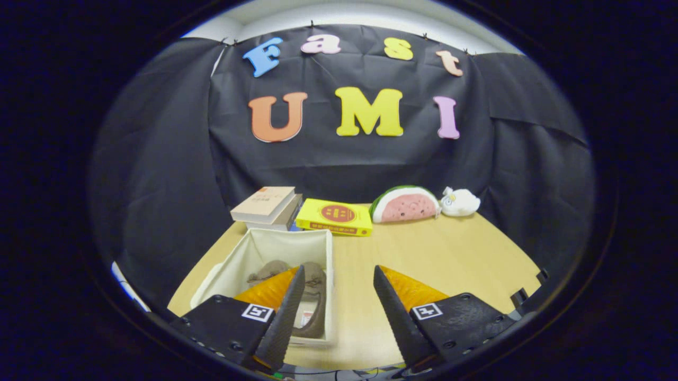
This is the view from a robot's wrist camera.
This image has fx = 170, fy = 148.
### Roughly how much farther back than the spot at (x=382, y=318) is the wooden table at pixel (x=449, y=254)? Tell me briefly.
Around 18.9 centimeters, I think.

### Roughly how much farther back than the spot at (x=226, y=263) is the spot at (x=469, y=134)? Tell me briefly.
Around 57.2 centimeters, I think.

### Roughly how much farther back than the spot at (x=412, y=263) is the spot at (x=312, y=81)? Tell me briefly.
Around 31.0 centimeters, I think.

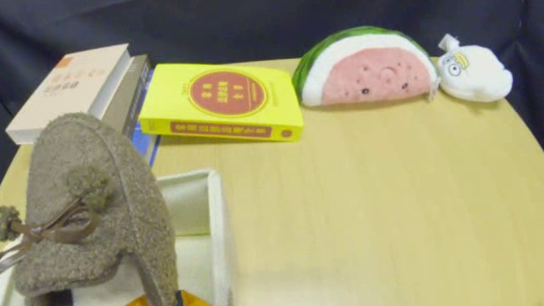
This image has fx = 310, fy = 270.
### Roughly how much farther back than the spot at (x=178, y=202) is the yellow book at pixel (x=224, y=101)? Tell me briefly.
Around 21.9 centimeters, I think.

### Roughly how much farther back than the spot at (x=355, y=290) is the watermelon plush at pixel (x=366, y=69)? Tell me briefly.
Around 19.5 centimeters, I think.

